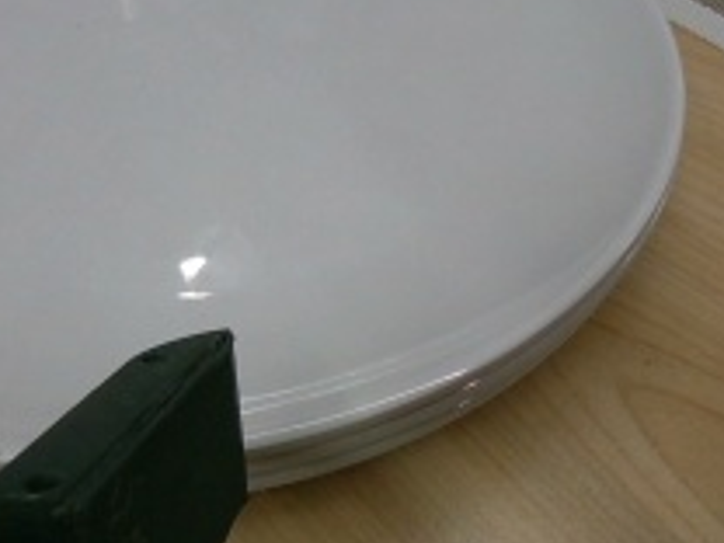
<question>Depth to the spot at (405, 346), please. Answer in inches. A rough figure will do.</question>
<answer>6</answer>
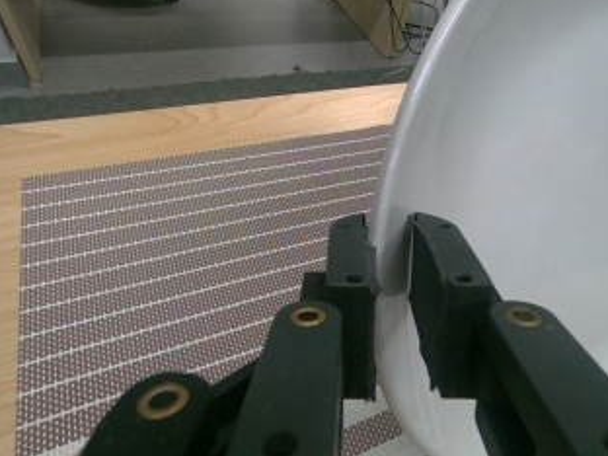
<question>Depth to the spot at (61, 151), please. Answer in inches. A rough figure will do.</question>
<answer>10</answer>
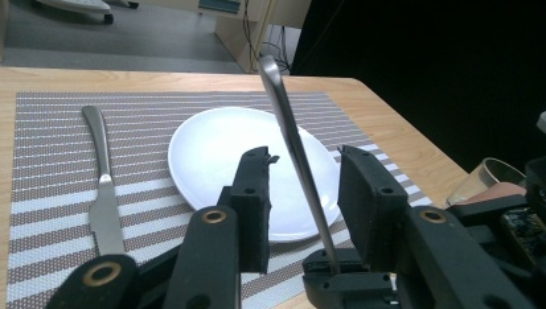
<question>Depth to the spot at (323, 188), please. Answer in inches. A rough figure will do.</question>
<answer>13</answer>
